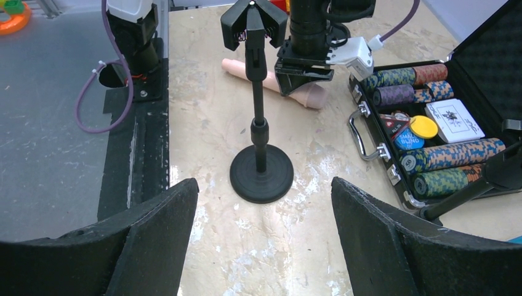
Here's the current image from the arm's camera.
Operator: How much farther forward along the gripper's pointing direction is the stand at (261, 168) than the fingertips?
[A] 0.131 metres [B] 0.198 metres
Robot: [B] 0.198 metres
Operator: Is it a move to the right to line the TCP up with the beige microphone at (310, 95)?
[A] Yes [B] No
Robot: [A] Yes
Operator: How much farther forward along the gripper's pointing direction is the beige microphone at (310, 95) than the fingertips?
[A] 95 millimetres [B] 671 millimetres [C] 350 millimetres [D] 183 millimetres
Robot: [C] 350 millimetres
